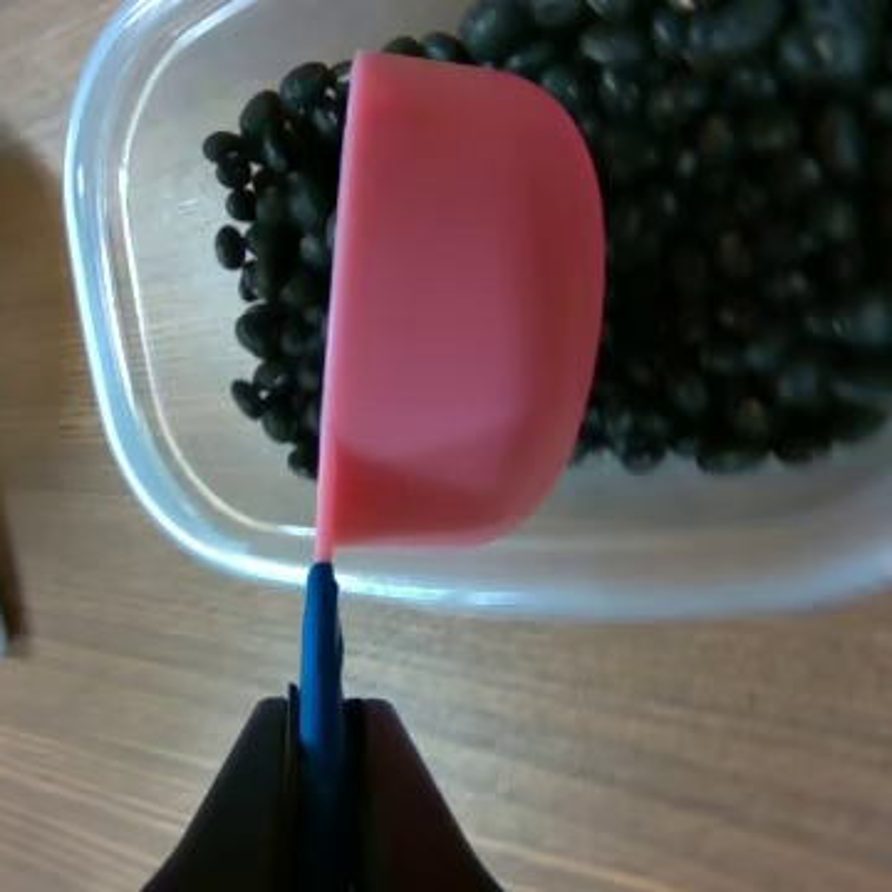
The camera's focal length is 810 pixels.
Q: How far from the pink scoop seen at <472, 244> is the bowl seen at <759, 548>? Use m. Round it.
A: approximately 0.06 m
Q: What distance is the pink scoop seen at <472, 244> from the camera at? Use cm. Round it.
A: approximately 10 cm
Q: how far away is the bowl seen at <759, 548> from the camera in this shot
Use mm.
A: approximately 110 mm
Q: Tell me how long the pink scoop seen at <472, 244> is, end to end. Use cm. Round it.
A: approximately 6 cm
